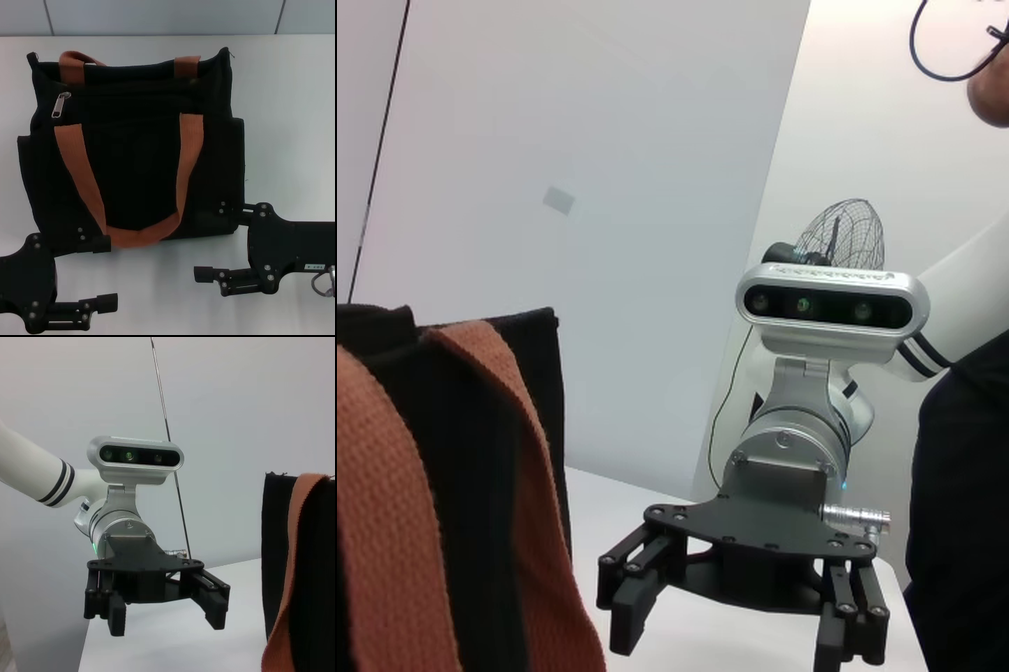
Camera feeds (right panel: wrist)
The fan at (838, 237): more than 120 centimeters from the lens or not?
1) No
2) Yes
2
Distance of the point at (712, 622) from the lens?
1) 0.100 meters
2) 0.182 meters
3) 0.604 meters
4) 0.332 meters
3
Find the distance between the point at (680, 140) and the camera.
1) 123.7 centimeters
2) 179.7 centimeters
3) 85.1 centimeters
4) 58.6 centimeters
3
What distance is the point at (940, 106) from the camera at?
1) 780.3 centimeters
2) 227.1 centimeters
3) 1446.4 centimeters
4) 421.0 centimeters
2
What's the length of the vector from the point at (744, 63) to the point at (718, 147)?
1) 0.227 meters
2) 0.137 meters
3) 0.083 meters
3
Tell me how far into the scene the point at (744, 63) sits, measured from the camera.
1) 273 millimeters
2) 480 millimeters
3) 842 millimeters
3
